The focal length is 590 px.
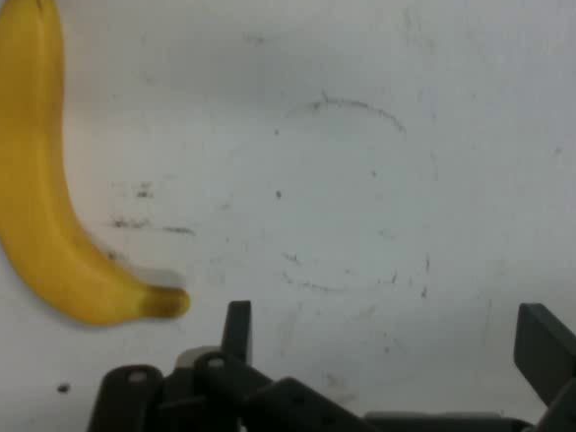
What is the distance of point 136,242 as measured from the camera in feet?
1.095

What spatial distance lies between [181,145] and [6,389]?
0.579 feet

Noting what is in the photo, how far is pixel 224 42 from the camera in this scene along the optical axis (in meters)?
0.316

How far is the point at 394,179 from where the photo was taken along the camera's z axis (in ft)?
1.076

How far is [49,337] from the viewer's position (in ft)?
1.125

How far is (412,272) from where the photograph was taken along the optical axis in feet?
1.104

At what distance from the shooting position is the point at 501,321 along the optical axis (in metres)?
0.341

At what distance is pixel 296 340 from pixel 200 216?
9.0 centimetres

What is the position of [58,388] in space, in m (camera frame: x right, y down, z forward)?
(-0.133, 0.100, 0.348)

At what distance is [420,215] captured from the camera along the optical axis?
1.087 feet

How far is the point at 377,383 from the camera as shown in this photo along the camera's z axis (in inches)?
13.67

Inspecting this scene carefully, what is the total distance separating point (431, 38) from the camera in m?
0.316

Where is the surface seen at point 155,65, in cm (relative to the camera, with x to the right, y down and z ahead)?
(-7.1, -8.1, 31.8)

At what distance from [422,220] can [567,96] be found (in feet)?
0.327

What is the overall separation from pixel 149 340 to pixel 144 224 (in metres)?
0.068

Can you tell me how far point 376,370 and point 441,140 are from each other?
136 millimetres

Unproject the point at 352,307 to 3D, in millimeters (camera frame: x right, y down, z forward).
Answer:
(36, 52, 340)

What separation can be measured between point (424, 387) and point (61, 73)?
26.7 cm
